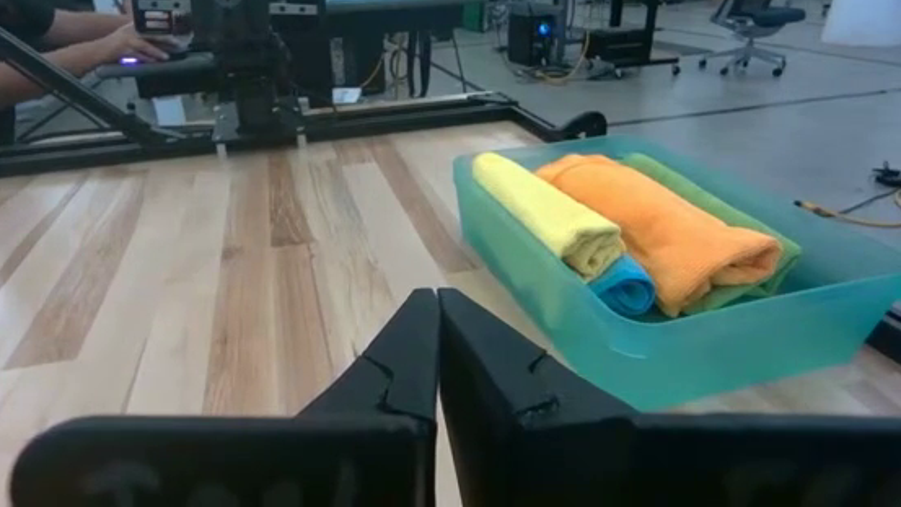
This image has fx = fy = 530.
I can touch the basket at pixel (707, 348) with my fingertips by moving 16.0 centimeters right, 10.7 centimeters down and 13.9 centimeters forward.
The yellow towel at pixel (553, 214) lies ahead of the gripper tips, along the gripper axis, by 24.1 centimeters.
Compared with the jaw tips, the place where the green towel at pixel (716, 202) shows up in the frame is higher.
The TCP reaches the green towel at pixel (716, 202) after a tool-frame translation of 23.7 centimeters right, 7.3 centimeters down and 27.5 centimeters forward.
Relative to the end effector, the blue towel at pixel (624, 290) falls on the right.
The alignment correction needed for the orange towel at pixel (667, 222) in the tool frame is 18.7 centimeters right and 7.8 centimeters down.
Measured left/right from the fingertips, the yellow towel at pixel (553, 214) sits 10.4 centimeters right.
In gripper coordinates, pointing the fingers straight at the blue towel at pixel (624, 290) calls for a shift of 14.6 centimeters right and 11.1 centimeters down.
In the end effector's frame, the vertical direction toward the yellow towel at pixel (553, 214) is down.
